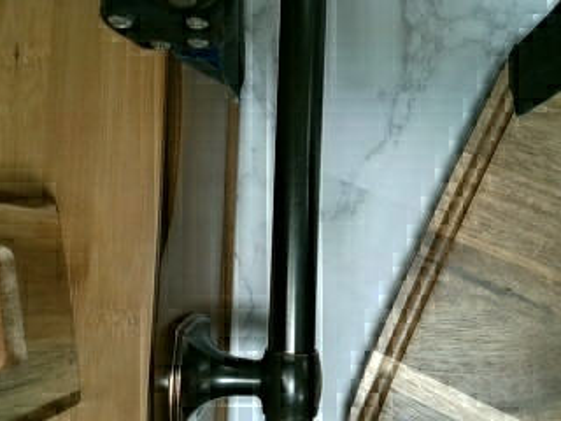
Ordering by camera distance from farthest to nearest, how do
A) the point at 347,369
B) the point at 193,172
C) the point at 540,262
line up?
the point at 347,369, the point at 540,262, the point at 193,172

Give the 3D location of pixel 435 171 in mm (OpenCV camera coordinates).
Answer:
(89, -23, 312)

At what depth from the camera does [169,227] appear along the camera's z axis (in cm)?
21.4

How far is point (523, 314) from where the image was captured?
0.29 metres

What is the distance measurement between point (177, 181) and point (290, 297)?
70 millimetres

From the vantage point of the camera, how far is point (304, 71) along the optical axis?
9.51 inches

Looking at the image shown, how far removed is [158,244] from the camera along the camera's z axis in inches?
7.90

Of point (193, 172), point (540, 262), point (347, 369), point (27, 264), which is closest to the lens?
point (27, 264)

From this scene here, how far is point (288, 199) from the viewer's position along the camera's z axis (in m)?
0.24

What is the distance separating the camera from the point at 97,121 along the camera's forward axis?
0.21 m

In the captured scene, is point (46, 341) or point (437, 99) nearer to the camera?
point (46, 341)

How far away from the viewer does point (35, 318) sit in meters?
0.18

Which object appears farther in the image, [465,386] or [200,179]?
[465,386]

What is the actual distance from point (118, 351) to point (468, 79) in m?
0.24

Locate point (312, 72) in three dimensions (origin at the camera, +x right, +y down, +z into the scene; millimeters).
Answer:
(15, -62, 243)

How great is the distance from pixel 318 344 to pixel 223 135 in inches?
5.24

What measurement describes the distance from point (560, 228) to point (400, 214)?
0.08 meters

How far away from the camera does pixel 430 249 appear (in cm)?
29.8

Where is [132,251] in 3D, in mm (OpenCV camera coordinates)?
(-55, 15, 200)

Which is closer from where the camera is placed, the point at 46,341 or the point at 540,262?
the point at 46,341

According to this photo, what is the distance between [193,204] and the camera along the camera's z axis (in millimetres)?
252

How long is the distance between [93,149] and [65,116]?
0.060 ft

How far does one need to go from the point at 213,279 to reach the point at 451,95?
0.560ft
